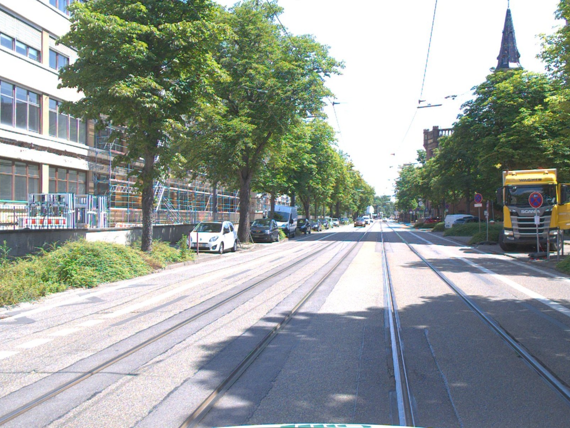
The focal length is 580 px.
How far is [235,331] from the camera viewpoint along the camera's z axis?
25.5 ft

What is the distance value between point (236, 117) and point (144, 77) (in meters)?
14.7

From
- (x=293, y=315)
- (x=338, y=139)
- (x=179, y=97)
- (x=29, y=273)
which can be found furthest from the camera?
(x=338, y=139)

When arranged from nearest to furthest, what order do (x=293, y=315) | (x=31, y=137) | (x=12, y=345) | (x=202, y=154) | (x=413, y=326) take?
(x=12, y=345) < (x=413, y=326) < (x=293, y=315) < (x=202, y=154) < (x=31, y=137)

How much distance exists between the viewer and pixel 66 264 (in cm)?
1354

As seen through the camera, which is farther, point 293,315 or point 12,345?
point 293,315

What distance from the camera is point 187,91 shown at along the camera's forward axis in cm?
1872

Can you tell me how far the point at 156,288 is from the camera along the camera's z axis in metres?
13.1

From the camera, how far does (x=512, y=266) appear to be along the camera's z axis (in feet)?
61.1

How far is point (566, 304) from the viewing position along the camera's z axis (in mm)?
10471

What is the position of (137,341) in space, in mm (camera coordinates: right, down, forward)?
(-1832, 1516, 7199)

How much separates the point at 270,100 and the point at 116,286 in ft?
72.1

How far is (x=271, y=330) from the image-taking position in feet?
25.9

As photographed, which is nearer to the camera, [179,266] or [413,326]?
[413,326]

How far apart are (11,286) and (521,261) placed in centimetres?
1698

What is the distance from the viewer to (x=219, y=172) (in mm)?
30560

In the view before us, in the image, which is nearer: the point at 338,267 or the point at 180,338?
the point at 180,338

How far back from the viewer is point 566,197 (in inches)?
1017

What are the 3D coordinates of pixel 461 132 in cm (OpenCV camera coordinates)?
(1242, -547, 4019)

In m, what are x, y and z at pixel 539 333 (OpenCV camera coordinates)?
(3.40, 1.52, 7.64)

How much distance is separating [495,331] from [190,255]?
15.5 m

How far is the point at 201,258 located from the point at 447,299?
42.9 feet

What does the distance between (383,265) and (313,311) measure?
32.0ft
